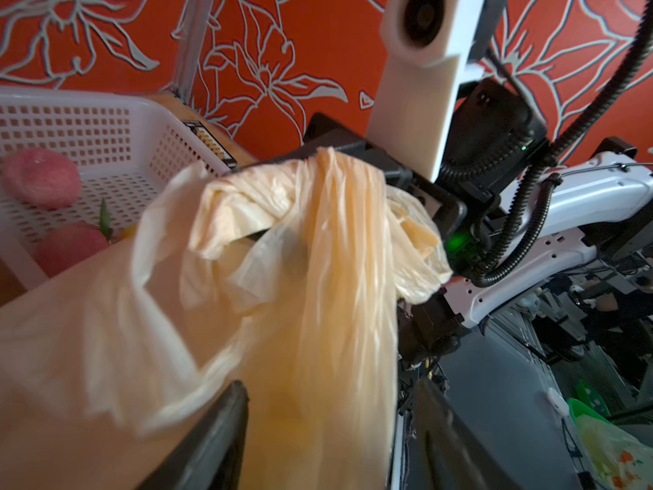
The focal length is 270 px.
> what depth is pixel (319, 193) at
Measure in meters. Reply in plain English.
Along the camera's viewing axis, pixel (319, 193) is 0.102 m out.
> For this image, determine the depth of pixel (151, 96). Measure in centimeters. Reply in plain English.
Relative to the camera, pixel (151, 96) sits at a depth of 63.7 cm.
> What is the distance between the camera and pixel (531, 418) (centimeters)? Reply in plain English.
Looking through the camera, pixel (531, 418) is about 62.6 cm away.
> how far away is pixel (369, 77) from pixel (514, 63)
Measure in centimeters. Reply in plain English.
Going straight from pixel (514, 63) to pixel (369, 77) covers 28.7 cm.
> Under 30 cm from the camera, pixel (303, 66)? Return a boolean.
False
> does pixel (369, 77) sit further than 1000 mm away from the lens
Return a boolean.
False
